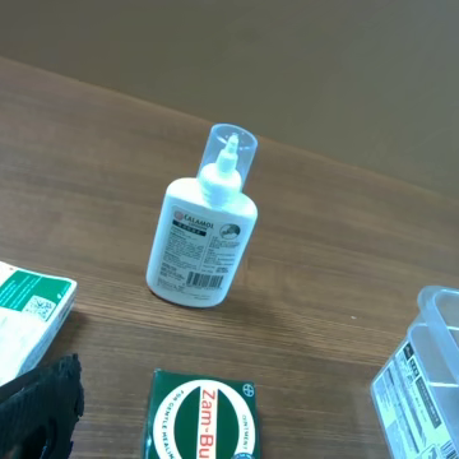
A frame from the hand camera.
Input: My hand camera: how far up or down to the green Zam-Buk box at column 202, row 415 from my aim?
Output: down: 11.6 centimetres
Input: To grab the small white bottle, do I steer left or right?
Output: left
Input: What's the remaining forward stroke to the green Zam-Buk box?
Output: ~8.6 centimetres
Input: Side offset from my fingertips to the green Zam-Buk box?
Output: left: 4.4 centimetres
